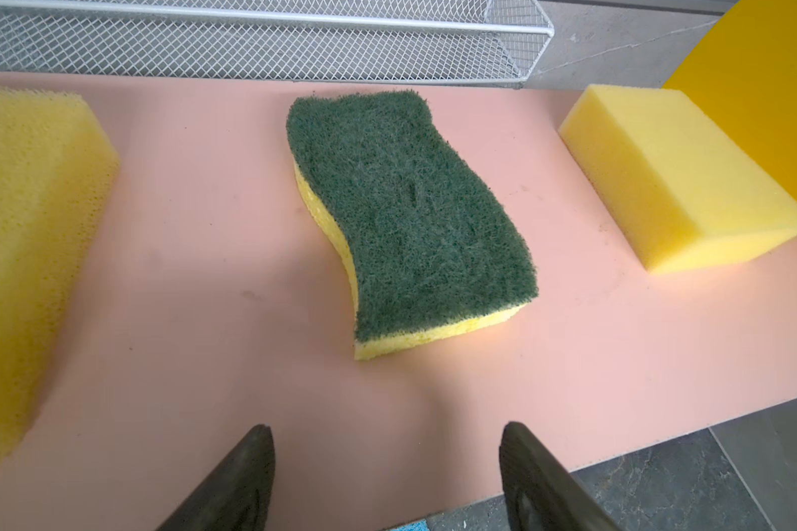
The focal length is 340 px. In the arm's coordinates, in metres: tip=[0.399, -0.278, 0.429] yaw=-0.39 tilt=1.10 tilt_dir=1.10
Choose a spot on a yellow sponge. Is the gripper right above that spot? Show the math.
Yellow sponge: at (11, 158)
Going straight down, the gripper lands at: (379, 456)
Offset right in the image: about -0.120 m
Offset up in the image: about 0.072 m
Image right, in the arm's axes = (cos(yaw), sin(yaw)) = (cos(-0.39), sin(-0.39)) = (0.925, -0.380)
Image up, in the arm's axes = (-sin(yaw), cos(yaw)) = (0.380, 0.925)
Move = offset right * image right + offset up * image up = -0.120 * (0.925, -0.380) + 0.072 * (0.380, 0.925) = (-0.084, 0.112) m
Goal = tip + move = (0.399, -0.278) + (-0.084, 0.112) = (0.315, -0.166) m
Distance to move = sqrt((-0.084)^2 + 0.112^2) = 0.140 m
Lined up (within 0.02 m)? 0.140 >= 0.02, so no
